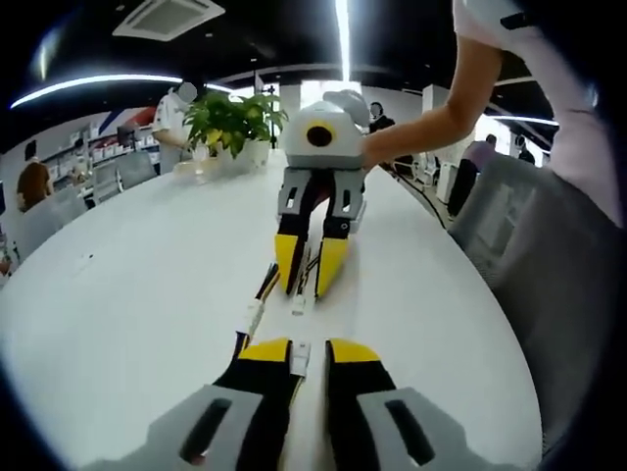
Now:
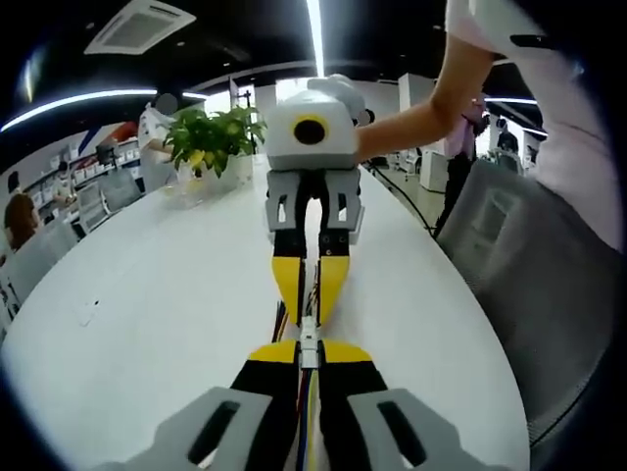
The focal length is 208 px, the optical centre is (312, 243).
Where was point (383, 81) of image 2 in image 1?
[407, 91]
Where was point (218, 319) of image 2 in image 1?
[205, 277]
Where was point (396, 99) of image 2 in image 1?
[419, 109]
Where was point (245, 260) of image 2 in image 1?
[246, 229]
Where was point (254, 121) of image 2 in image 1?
[275, 109]
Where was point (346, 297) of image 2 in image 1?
[346, 270]
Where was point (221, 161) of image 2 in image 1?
[238, 142]
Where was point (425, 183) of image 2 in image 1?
[441, 196]
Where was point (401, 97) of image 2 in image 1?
[424, 108]
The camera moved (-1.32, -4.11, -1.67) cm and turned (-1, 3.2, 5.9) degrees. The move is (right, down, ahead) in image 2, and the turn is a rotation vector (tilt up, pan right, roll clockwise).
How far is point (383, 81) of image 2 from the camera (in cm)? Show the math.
In image 1: (407, 91)
Lens distortion: too large to triangulate
Depth by eye ≈ 414.7 cm
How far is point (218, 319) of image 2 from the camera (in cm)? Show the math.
In image 1: (205, 277)
Lens distortion: too large to triangulate
Depth by eye ≈ 20.6 cm
